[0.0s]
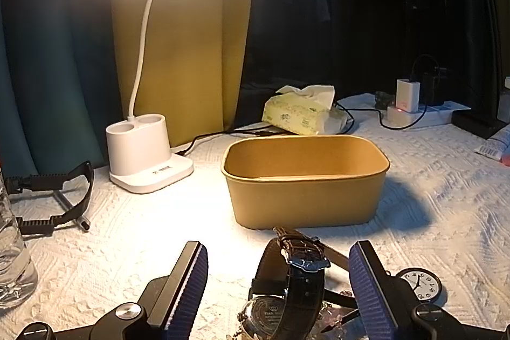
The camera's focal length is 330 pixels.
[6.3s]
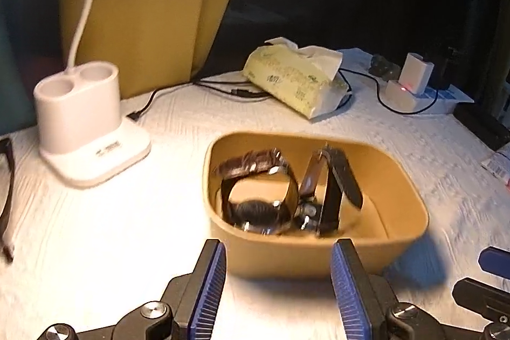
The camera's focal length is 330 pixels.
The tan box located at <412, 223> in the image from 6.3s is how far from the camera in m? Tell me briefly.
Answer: About 0.244 m from the camera.
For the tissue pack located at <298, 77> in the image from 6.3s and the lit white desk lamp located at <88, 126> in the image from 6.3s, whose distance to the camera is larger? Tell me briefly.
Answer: The tissue pack sits farther back.
